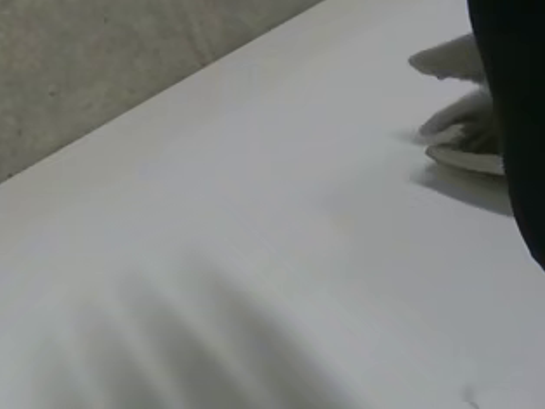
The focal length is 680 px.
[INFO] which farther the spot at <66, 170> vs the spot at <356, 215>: The spot at <66, 170>
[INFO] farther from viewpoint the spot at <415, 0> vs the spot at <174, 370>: The spot at <415, 0>
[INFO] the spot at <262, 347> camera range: 29.2 centimeters
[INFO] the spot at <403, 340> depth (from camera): 26.7 centimeters
